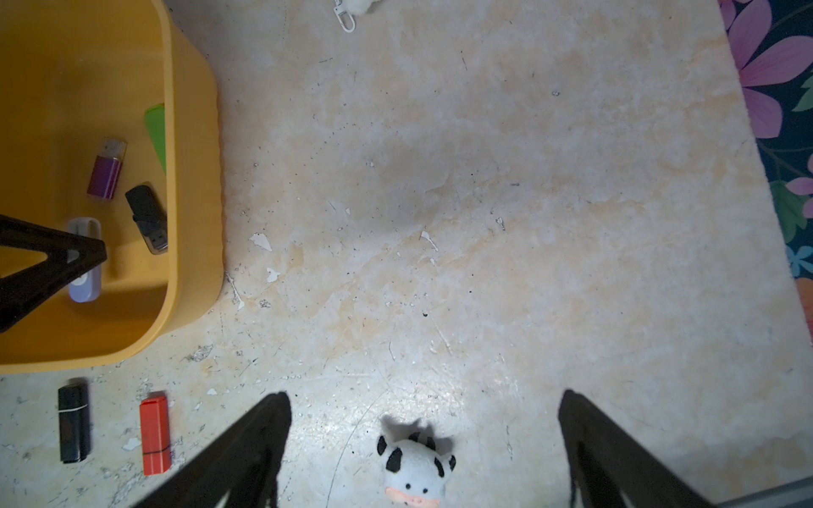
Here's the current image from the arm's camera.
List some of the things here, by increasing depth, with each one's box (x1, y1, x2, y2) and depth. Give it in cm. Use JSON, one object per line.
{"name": "cow plush toy", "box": [377, 433, 456, 508], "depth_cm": 21.6}
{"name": "black usb flash drive", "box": [125, 185, 168, 255], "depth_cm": 23.3}
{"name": "red usb flash drive", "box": [140, 395, 171, 476], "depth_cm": 23.3}
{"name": "purple usb flash drive", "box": [87, 138, 127, 200], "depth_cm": 23.8}
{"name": "green plastic object", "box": [144, 104, 166, 174], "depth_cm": 23.9}

